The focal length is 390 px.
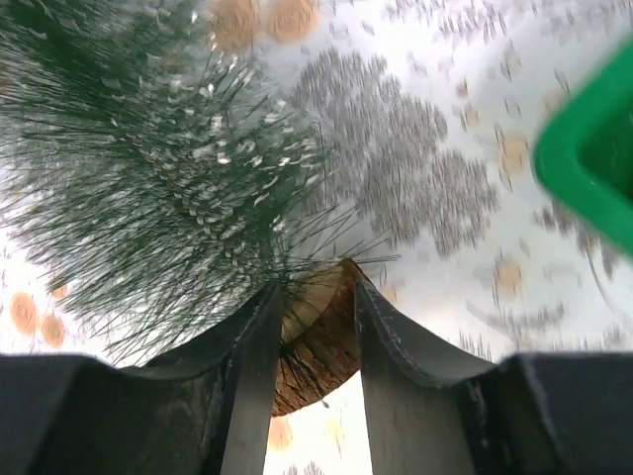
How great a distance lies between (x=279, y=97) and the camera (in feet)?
0.74

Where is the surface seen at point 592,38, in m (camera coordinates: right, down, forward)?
(0.117, -0.088, 0.165)

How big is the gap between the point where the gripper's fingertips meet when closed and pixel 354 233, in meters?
0.07

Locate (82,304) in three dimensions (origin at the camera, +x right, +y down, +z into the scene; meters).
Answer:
(-0.189, 0.050, 0.305)

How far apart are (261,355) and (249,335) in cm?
1.5

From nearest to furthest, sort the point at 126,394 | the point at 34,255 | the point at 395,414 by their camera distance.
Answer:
the point at 126,394, the point at 395,414, the point at 34,255

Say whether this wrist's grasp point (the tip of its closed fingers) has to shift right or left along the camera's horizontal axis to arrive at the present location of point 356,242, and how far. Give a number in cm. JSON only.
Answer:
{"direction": "right", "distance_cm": 2.2}

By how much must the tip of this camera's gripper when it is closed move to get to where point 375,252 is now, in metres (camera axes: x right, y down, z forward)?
(0.031, -0.013, 0.061)

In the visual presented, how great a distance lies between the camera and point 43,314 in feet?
1.07

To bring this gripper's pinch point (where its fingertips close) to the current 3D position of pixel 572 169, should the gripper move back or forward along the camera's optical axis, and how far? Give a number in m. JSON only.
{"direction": "back", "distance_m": 0.030}

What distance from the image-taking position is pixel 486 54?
18.2 cm

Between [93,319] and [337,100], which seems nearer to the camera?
[337,100]

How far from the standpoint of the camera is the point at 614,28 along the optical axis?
16.2 cm

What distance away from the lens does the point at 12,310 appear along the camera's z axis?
0.34 m

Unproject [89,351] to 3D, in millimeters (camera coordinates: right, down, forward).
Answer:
(-185, 88, 308)

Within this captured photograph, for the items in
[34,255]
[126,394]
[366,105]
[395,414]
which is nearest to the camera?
[126,394]

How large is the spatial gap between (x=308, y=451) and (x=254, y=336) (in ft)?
0.58

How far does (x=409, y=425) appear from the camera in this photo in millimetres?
62

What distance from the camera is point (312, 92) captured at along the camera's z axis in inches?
8.55

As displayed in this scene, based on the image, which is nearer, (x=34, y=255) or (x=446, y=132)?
(x=446, y=132)

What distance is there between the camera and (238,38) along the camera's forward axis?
233mm

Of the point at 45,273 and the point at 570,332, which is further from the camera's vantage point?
the point at 45,273

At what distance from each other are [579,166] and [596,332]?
95 millimetres

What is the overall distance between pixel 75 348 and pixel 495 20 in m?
0.37

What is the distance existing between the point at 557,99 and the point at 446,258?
0.286ft

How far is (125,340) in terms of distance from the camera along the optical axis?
0.29 metres

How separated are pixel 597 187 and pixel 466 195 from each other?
0.07 metres
